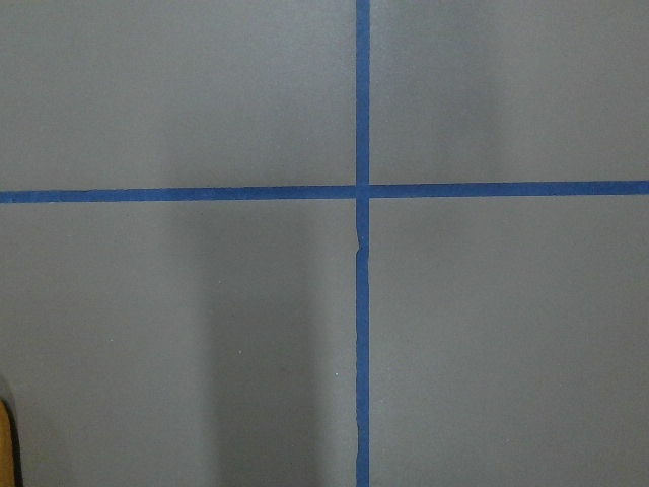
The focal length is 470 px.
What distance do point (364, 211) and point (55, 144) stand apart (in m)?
0.255

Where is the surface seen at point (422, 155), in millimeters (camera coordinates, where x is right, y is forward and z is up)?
(72, 351, 65)

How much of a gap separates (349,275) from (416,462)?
0.153 metres

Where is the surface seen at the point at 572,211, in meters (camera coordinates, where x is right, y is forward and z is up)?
(0.181, 0.343, 0.022)

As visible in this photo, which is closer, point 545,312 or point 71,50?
point 545,312

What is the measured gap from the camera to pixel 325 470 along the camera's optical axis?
1.210ft

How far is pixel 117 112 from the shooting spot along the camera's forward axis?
372mm

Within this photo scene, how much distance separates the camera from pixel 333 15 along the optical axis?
0.353 m

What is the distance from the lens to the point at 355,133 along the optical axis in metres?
0.355

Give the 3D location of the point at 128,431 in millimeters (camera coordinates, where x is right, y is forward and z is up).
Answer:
(-162, 383, -155)

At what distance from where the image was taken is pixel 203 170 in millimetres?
368

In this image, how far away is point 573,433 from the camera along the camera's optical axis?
350 millimetres

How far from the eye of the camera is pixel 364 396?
36.3 centimetres

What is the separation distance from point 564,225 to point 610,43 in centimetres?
13.5

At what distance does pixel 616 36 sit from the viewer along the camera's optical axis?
0.335 m

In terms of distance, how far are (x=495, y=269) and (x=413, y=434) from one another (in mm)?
141

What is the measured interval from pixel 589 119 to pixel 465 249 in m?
0.128

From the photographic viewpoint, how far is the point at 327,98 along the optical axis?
14.02 inches

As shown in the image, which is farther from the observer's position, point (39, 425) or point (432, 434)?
point (39, 425)

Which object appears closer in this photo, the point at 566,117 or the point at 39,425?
the point at 566,117

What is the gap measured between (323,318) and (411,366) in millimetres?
76
